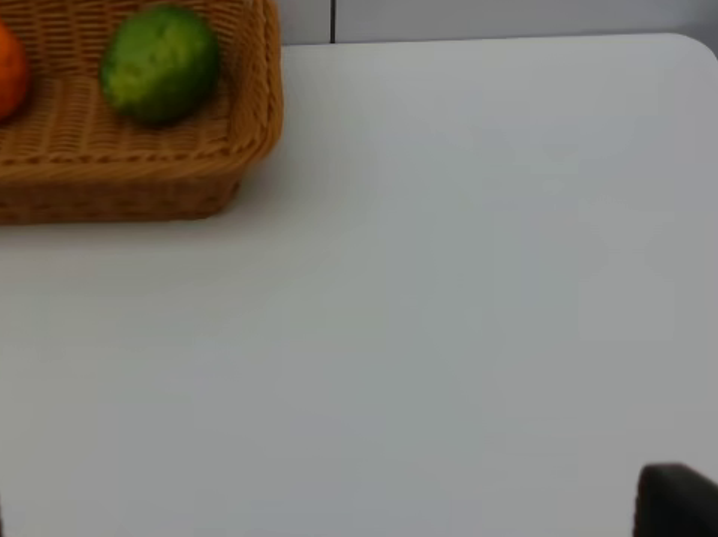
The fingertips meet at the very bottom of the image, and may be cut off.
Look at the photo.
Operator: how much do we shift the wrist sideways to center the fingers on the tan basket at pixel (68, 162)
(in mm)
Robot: Left 121mm
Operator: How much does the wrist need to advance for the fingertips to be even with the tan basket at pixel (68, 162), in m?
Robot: 0.381m
